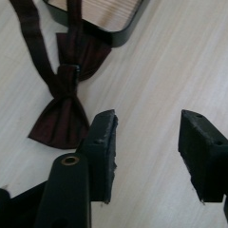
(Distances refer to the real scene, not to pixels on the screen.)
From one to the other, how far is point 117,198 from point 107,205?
1.2cm

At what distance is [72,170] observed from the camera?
6.7 centimetres

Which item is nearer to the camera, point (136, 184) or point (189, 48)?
point (136, 184)

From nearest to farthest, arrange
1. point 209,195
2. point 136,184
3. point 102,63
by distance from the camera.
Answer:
point 209,195 < point 136,184 < point 102,63

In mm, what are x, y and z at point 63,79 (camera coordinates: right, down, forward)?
(-43, -30, 181)

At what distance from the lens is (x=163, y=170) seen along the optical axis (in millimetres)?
203

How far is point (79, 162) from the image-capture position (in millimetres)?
71

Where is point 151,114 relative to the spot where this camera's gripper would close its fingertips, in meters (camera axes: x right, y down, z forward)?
(0.021, -0.007, 0.101)

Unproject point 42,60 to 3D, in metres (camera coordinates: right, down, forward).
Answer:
(-0.050, -0.038, 0.148)

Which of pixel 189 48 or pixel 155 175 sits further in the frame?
pixel 189 48

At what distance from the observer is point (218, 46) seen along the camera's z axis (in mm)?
226

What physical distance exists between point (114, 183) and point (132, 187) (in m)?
0.018

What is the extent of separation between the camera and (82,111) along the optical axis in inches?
8.05

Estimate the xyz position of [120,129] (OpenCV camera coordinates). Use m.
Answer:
(0.007, 0.016, 0.211)

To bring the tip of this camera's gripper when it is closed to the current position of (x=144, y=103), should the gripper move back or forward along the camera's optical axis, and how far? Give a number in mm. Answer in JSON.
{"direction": "forward", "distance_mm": 103}

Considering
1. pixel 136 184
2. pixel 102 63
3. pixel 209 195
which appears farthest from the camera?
pixel 102 63

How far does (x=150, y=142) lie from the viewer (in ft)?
0.683

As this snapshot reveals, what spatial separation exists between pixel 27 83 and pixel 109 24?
0.107 meters

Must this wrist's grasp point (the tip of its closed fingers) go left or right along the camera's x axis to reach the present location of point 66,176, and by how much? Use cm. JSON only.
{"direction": "left", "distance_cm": 3.3}

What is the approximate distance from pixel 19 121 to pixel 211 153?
19.2 centimetres

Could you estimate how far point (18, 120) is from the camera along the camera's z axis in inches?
8.43

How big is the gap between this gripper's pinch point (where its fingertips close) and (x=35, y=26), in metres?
0.098

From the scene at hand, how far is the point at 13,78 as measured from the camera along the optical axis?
22.2 centimetres

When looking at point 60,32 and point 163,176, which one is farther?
point 60,32

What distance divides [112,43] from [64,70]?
66mm

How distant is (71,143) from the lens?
0.199m

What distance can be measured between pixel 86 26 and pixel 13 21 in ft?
0.292
